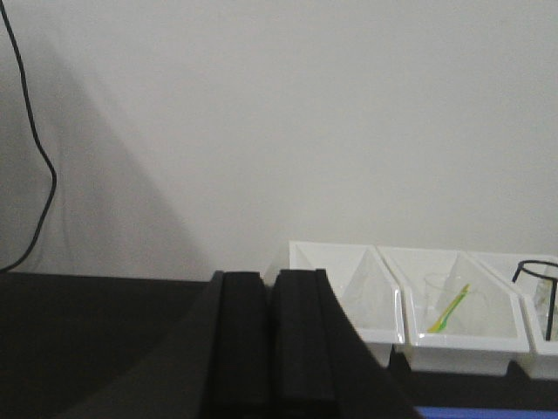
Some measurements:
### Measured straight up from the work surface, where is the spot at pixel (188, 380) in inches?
~12.3 inches

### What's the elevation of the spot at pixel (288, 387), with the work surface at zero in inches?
~12.2 inches

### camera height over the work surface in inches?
~14.0 inches

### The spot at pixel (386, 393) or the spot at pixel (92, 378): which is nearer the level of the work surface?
the spot at pixel (92, 378)

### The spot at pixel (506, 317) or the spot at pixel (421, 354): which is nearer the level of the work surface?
the spot at pixel (421, 354)

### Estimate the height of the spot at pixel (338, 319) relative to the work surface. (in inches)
~12.3 inches

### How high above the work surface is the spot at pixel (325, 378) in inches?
~12.2 inches

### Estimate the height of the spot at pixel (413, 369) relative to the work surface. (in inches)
~0.0 inches

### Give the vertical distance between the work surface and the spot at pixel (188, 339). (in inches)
~12.2 inches

